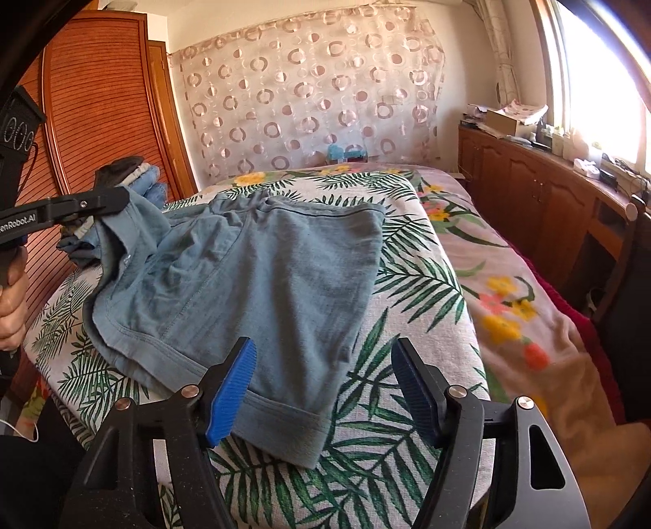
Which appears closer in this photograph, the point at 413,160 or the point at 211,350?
the point at 211,350

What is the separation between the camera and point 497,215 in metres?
1.33

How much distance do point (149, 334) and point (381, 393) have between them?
7.48 inches

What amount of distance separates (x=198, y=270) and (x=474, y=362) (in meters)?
0.26

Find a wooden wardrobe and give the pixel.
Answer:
(98,102)

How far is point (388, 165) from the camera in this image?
1.35 metres

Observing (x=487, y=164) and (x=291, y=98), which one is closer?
(x=487, y=164)

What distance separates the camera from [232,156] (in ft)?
6.53

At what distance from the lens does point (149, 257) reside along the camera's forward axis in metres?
0.29

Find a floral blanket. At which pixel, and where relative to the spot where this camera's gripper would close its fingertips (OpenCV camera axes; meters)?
[509, 293], offset (0.431, -0.001, 0.352)

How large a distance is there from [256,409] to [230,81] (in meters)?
2.35

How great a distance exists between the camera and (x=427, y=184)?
3.456 ft

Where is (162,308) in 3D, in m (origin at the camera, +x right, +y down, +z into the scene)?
(-0.154, 0.029, 0.203)

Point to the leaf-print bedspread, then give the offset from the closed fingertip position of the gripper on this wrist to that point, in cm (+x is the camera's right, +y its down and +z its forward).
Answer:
(411,285), offset (6.7, -3.1, 6.3)

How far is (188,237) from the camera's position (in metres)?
0.28

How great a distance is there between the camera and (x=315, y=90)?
5.232 feet

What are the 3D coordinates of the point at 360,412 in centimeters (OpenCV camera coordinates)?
(1.9, 7.2, 12.2)

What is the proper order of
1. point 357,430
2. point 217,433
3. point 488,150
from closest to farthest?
1. point 217,433
2. point 357,430
3. point 488,150

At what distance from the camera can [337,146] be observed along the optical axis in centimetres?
188.3

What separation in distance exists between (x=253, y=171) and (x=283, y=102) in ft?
2.26
